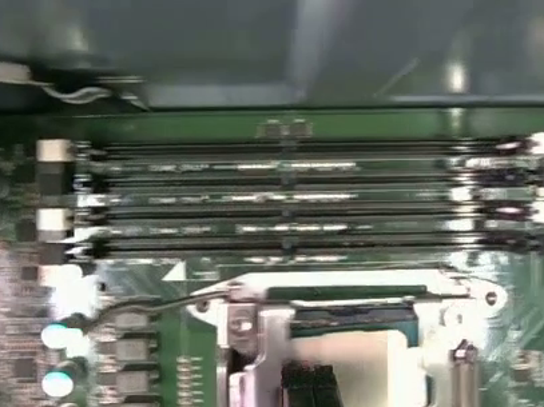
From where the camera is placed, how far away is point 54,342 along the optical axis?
0.166m

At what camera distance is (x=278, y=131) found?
6.74 inches

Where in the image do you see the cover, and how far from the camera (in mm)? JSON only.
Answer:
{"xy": [255, 326], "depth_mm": 169}

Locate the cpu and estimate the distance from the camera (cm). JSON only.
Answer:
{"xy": [368, 356], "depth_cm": 16.8}

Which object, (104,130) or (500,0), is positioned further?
(104,130)

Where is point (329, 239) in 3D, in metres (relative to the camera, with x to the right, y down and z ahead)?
(0.019, 0.012, 0.172)

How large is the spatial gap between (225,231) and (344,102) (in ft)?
0.185

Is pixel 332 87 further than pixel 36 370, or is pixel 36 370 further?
pixel 36 370

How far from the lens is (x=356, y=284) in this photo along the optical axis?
6.76 inches

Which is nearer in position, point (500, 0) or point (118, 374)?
point (500, 0)

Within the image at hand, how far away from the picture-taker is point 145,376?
6.61 inches

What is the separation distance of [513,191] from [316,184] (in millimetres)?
63

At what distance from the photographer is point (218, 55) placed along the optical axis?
11.9cm

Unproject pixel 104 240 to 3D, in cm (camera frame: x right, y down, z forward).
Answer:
(-5.3, 1.2, 17.0)

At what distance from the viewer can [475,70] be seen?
13.0cm

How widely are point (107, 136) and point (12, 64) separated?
0.046m

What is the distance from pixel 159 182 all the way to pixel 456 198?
96mm

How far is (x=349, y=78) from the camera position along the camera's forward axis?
13.7 cm

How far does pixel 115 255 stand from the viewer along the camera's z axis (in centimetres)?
17.2

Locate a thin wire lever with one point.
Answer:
[181,300]
